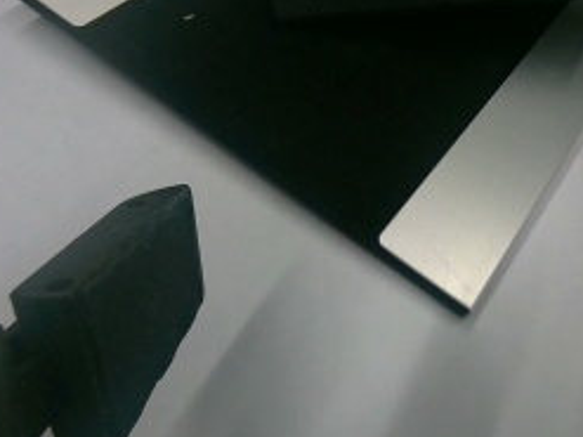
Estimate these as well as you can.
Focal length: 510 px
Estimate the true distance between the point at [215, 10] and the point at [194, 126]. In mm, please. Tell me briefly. Looks like 45 millimeters.
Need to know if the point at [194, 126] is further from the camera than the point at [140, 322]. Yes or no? yes
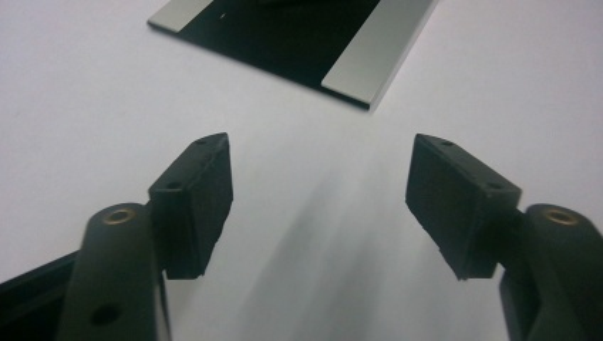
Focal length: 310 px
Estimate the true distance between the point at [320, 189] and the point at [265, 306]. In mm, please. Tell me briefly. Looks like 54 millimeters.
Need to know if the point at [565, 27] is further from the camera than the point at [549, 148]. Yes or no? yes
